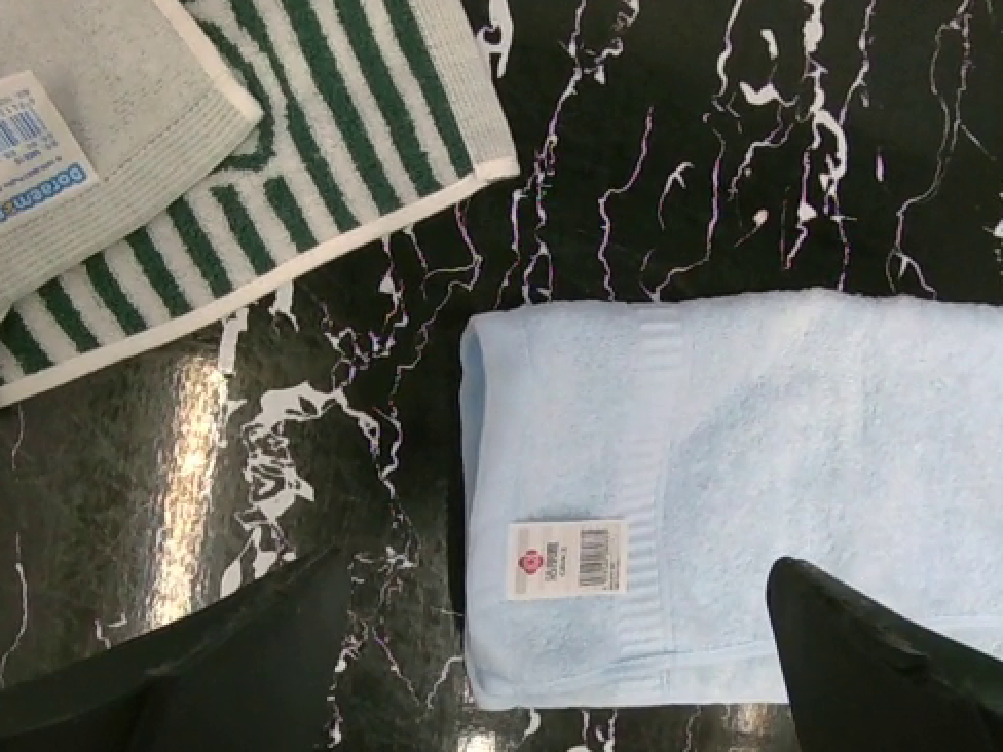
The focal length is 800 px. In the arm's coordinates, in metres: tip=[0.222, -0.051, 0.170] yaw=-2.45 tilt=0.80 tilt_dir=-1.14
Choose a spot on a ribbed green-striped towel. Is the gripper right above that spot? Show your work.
Ribbed green-striped towel: pixel (381, 130)
Going straight down, the gripper lands at: (452, 480)
Gap right in the image ≈ -0.025 m
Gap up in the image ≈ 0.125 m
Image right, in the arm's axes = (cos(yaw), sin(yaw)) = (cos(-2.45), sin(-2.45)) = (-0.770, -0.638)
Image up, in the arm's axes = (-sin(yaw), cos(yaw)) = (0.638, -0.770)
Move = gap right * image right + gap up * image up = -0.025 * (-0.770, -0.638) + 0.125 * (0.638, -0.770) = (0.099, -0.080) m
New position = tip + move = (0.222, -0.051) + (0.099, -0.080) = (0.321, -0.131) m
Length of the move = sqrt(0.099^2 + (-0.080)^2) = 0.127 m
Lined up (within 0.02 m)? 0.127 >= 0.02, so no
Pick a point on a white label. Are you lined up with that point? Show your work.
White label: pixel (1, 140)
Going straight down, the gripper lands at: (452, 480)
Gap right in the image ≈ -0.135 m
Gap up in the image ≈ 0.105 m
Image right, in the arm's axes = (cos(yaw), sin(yaw)) = (cos(-2.45), sin(-2.45)) = (-0.770, -0.638)
Image up, in the arm's axes = (-sin(yaw), cos(yaw)) = (0.638, -0.770)
Move = gap right * image right + gap up * image up = -0.135 * (-0.770, -0.638) + 0.105 * (0.638, -0.770) = (0.171, 0.005) m
New position = tip + move = (0.222, -0.051) + (0.171, 0.005) = (0.393, -0.046) m
Length of the move = sqrt(0.171^2 + 0.005^2) = 0.171 m
Lined up (within 0.02 m)? 0.171 >= 0.02, so no
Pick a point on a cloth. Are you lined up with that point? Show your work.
Cloth: pixel (997, 469)
Going straight down, the gripper lands at: (452, 480)
Gap right in the image ≈ 0.243 m
Gap up in the image ≈ 0.002 m
Image right, in the arm's axes = (cos(yaw), sin(yaw)) = (cos(-2.45), sin(-2.45)) = (-0.770, -0.638)
Image up, in the arm's axes = (-sin(yaw), cos(yaw)) = (0.638, -0.770)
Move = gap right * image right + gap up * image up = 0.243 * (-0.770, -0.638) + 0.002 * (0.638, -0.770) = (-0.186, -0.157) m
New position = tip + move = (0.222, -0.051) + (-0.186, -0.157) = (0.036, -0.208) m
Length of the move = sqrt((-0.186)^2 + (-0.157)^2) = 0.243 m
Lined up (within 0.02 m)? 0.243 >= 0.02, so no
